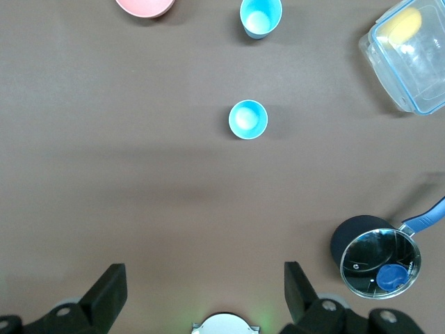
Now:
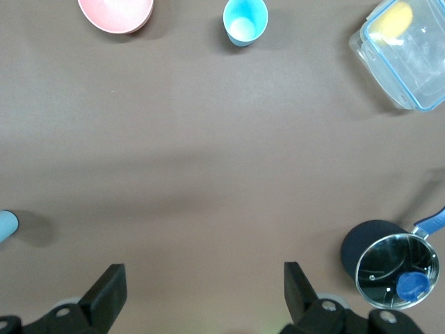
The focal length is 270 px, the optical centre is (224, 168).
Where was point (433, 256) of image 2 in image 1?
[417, 255]
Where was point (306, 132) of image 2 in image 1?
[309, 125]
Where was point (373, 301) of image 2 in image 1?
[356, 290]
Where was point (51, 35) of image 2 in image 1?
[82, 14]
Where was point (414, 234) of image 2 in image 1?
[400, 230]
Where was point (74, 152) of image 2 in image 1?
[93, 124]
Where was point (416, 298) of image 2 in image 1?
[394, 289]
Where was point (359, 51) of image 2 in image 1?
[367, 52]
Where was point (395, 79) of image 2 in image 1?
[397, 82]
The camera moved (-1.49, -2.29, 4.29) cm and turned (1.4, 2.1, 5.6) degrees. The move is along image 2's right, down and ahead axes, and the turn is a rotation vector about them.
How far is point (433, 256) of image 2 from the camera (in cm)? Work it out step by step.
Match in image 1: (417, 255)
Lens distortion: small
With the camera's turn undone = (417, 255) rotated by (-1.4, -2.1, -5.6) degrees = (411, 242)
Parallax in x = 411 − 433 = -22 px
Pixels from centre = 411 − 224 = 187 px
Depth = (focal length × move right − pixels from centre × move ahead) ÷ parallax = (270 × (-1.49) − 187 × 4.29) ÷ (-22) = (-402.3 − 802.23) ÷ (-22) = -1204.53 ÷ (-22) = 54.8 cm
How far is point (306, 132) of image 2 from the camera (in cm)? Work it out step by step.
Match in image 1: (309, 125)
Lens distortion: small
With the camera's turn undone = (309, 125) rotated by (-1.4, -2.1, -5.6) degrees = (294, 125)
Parallax in x = 294 − 306 = -12 px
Pixels from centre = 294 − 224 = 70 px
Depth = (focal length × move right − pixels from centre × move ahead) ÷ parallax = (270 × (-1.49) − 70 × 4.29) ÷ (-12) = (-402.3 − 300.3) ÷ (-12) = -702.6 ÷ (-12) = 58.6 cm
